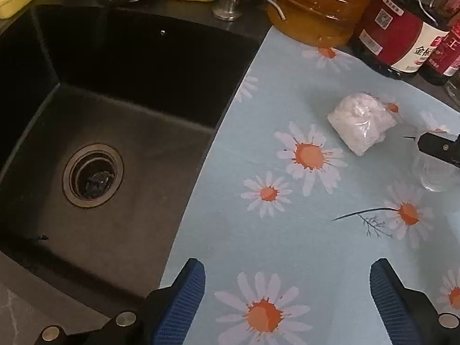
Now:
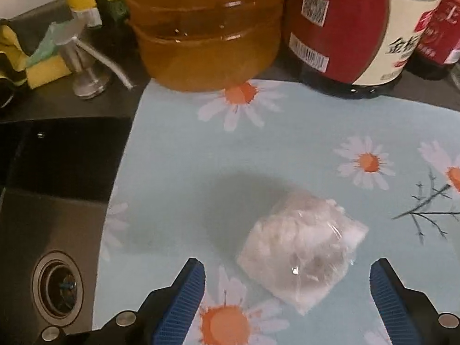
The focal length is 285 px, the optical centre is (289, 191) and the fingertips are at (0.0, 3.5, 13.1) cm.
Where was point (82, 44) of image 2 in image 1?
out of view
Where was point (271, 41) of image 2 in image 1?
[349, 31]
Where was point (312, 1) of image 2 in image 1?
[383, 15]
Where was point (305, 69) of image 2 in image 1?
[365, 52]
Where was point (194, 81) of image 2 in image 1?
[302, 35]
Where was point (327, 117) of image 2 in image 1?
[373, 81]
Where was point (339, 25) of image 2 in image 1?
[393, 31]
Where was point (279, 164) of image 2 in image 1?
[347, 91]
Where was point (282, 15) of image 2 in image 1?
[360, 20]
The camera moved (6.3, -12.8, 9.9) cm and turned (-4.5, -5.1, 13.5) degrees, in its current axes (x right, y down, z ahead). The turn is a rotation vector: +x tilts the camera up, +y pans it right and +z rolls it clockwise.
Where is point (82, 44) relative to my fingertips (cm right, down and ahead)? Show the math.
In image 1: out of view, so can't triangulate
Depth by eye ≈ 13.7 cm
Right of the camera ≈ -14.2 cm
Down from the camera ≈ -10.0 cm
From the fingertips = (right, down, depth) - fingertips = (-14.2, -10.0, 13.7) - (0.0, 3.5, 13.1) = (-14.2, -13.5, 0.6) cm
Would the fingertips close on that exact spot? no
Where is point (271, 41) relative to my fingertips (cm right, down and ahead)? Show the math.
In image 1: (349, 31)
Lens distortion: too large to triangulate
Depth by eye ≈ 18.7 cm
Right of the camera ≈ -1.3 cm
Down from the camera ≈ -10.9 cm
From the fingertips = (right, down, depth) - fingertips = (-1.3, -10.9, 18.7) - (0.0, 3.5, 13.1) = (-1.3, -14.4, 5.6) cm
Would the fingertips close on that exact spot? no
